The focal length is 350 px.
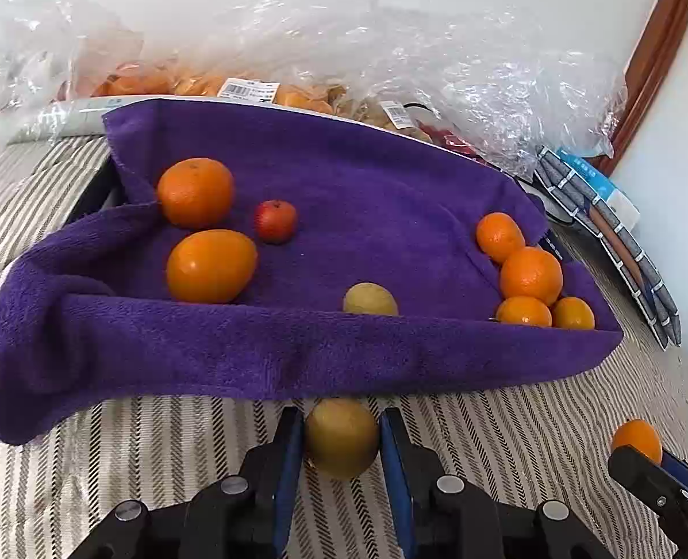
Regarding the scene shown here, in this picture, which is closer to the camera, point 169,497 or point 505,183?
point 169,497

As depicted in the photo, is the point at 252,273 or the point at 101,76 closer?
the point at 252,273

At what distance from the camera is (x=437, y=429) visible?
139 millimetres

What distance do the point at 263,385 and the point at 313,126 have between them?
0.21m

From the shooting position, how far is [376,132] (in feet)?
0.92

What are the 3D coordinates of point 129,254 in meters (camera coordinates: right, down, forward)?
(-0.098, -0.014, 0.141)

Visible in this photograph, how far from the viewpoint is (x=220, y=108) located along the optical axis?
0.23 metres

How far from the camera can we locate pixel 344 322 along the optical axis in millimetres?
118

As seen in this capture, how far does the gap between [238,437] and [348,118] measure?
1.020 feet

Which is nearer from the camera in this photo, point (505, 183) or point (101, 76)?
point (101, 76)

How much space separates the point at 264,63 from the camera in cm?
32.3

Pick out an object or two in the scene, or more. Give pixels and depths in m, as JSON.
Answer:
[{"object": "yellow-brown fruit", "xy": [341, 438], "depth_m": 0.104}, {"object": "purple towel", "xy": [289, 349], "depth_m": 0.115}, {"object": "yellow fruit", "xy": [371, 300], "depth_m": 0.148}, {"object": "striped bedding", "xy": [116, 475], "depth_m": 0.086}, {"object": "small red fruit", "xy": [276, 221], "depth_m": 0.176}]

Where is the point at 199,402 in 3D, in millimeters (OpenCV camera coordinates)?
(-54, 44, 117)

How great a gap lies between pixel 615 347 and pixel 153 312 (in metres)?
0.27

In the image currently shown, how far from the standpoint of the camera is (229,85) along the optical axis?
0.985ft

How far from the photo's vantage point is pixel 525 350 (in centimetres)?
15.0

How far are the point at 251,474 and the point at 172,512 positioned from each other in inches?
0.90

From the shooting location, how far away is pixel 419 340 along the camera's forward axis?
12.9cm
